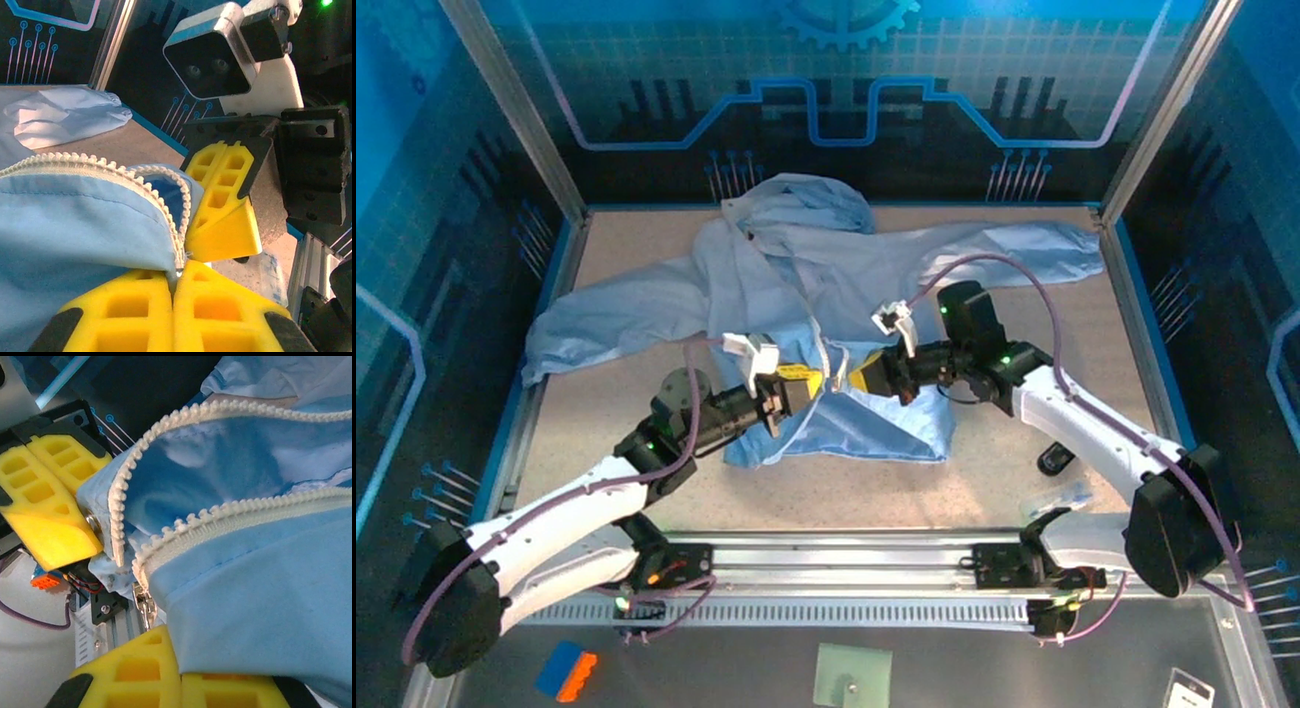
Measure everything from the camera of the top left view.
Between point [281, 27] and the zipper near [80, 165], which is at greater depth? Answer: point [281, 27]
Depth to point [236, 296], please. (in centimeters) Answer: roughly 7.0 cm
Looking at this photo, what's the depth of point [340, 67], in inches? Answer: roughly 8.0 in
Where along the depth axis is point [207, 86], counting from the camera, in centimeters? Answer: roughly 16.9 cm
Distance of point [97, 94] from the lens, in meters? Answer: roughly 0.722 m
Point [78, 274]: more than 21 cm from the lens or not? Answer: no
